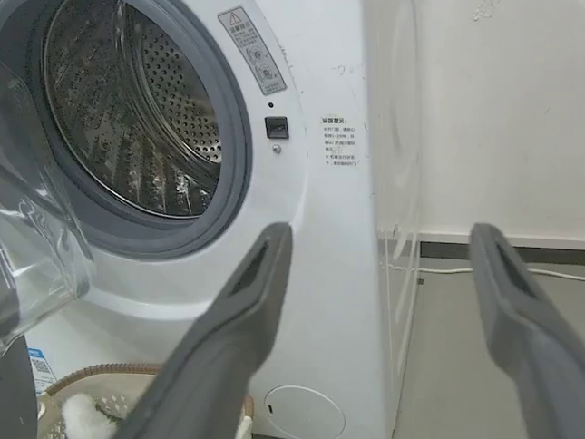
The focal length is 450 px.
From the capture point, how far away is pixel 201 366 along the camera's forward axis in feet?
0.28

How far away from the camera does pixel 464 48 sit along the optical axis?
83.4 centimetres

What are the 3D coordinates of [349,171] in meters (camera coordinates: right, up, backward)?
(0.056, 0.047, -0.436)

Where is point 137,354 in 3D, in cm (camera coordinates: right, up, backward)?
(-21.7, -19.2, -67.3)

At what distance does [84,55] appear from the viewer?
24.41 inches

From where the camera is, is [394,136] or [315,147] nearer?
[315,147]

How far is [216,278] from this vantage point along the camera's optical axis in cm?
58.1

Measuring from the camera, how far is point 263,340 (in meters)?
0.10

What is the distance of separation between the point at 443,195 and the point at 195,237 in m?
0.61

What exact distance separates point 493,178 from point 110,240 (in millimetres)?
731

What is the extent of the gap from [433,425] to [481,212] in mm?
494

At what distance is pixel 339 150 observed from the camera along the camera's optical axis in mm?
430

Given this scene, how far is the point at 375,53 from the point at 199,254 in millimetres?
315

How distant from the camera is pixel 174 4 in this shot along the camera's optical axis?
0.46m

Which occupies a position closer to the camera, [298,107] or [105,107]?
[298,107]

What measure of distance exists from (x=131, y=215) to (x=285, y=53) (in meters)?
0.34

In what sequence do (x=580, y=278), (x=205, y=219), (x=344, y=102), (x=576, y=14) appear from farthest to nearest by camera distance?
(x=580, y=278) → (x=576, y=14) → (x=205, y=219) → (x=344, y=102)

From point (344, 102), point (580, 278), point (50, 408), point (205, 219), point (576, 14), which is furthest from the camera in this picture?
point (580, 278)

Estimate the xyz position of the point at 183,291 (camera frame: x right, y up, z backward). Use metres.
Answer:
(-0.137, -0.093, -0.607)

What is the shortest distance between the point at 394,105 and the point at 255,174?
0.639 ft

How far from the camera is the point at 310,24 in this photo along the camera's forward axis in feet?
1.29

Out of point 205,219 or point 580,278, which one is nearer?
point 205,219

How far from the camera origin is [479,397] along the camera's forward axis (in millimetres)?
678
